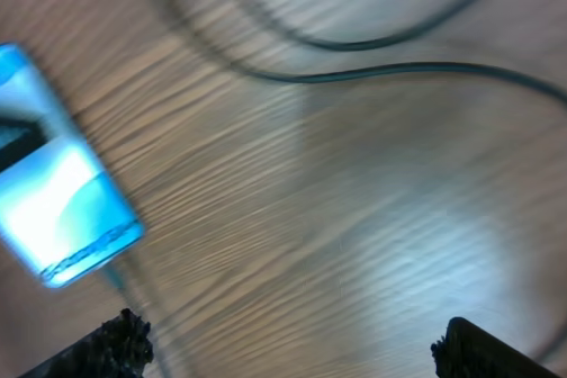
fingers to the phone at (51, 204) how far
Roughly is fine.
roughly 25 centimeters
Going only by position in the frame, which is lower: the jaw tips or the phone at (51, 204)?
the jaw tips
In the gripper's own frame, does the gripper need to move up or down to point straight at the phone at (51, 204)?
down
